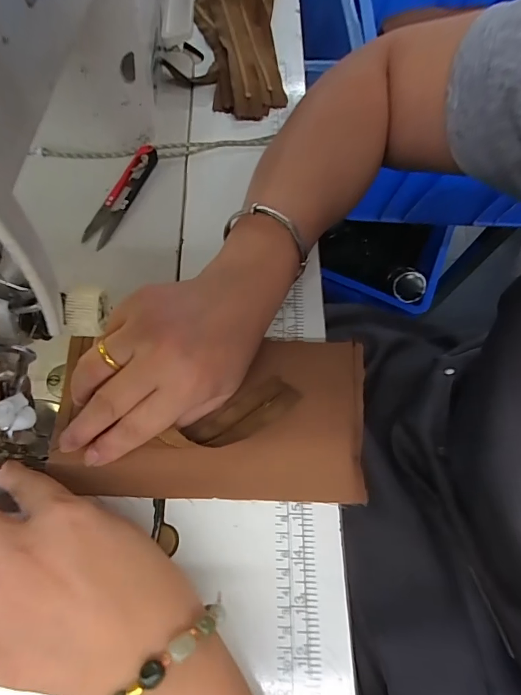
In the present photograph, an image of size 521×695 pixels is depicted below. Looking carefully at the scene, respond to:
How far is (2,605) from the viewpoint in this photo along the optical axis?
0.154 m

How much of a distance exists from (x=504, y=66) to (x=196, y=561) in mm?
341

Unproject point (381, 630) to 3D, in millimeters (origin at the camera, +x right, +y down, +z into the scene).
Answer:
(87, 209, 289)

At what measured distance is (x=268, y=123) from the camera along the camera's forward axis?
39.6 centimetres

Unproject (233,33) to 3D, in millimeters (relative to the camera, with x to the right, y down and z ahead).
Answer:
(-31, -303, 417)

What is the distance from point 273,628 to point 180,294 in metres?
0.201

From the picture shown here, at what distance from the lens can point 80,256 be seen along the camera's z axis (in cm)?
30.6

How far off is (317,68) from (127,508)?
567 millimetres

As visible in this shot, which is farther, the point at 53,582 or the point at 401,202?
the point at 401,202

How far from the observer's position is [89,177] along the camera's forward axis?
35.3 cm

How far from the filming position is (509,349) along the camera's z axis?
279 mm

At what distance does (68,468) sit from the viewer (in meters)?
0.238

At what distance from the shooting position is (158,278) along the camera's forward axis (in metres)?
0.325

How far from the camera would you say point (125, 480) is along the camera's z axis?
24.2 cm

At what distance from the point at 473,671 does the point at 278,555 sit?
0.194 meters

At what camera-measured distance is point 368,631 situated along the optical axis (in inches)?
11.20

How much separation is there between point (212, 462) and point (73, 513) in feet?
0.309

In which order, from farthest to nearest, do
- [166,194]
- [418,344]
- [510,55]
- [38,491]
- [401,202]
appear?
1. [401,202]
2. [418,344]
3. [166,194]
4. [510,55]
5. [38,491]

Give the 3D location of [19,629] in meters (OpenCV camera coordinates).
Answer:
(-0.103, 0.121, 0.152)

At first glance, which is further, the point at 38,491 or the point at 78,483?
the point at 78,483

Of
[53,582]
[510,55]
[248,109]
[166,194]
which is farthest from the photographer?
[248,109]

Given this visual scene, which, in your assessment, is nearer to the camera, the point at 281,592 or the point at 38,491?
the point at 38,491

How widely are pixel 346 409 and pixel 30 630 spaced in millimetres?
216
